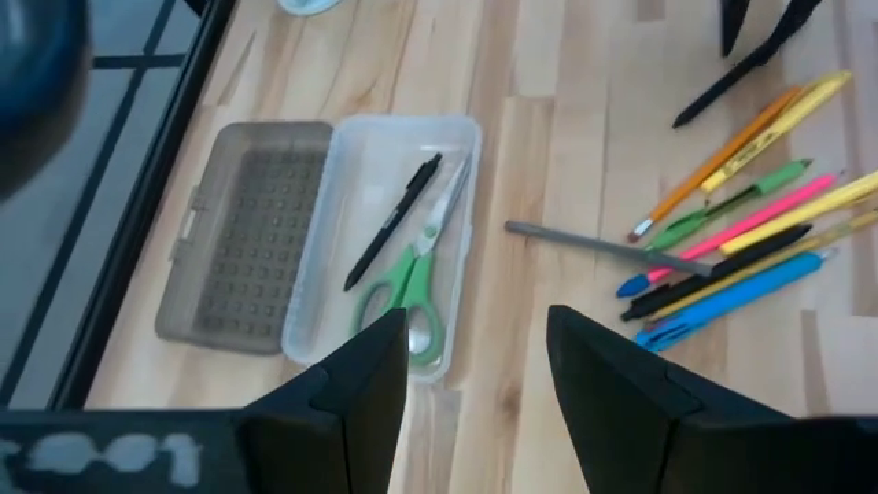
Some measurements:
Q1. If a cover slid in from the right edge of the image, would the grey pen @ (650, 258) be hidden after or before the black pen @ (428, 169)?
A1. before

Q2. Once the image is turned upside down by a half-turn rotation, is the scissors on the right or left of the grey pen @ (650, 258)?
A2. right

